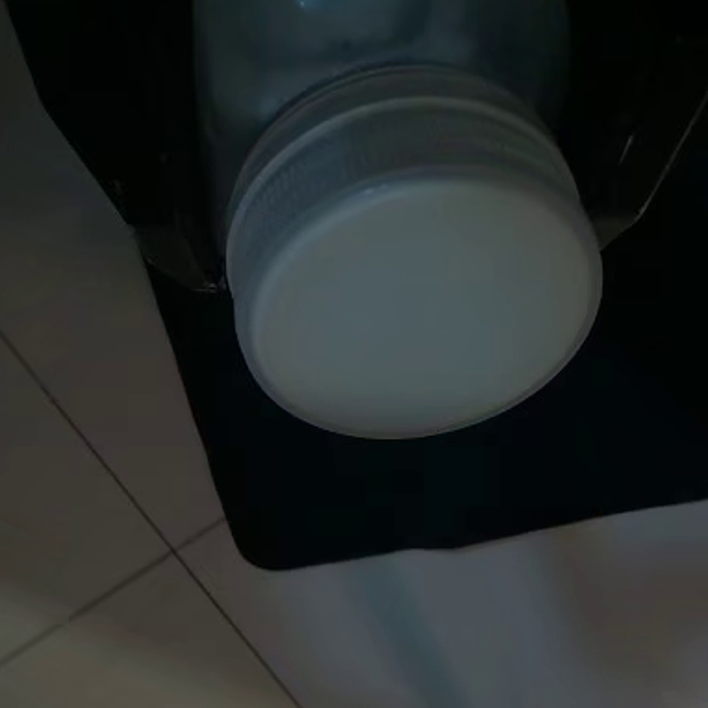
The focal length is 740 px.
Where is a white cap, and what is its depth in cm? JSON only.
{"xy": [414, 265], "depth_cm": 6.1}
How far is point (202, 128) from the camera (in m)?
0.072
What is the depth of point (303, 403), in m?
0.075
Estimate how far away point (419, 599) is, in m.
0.786
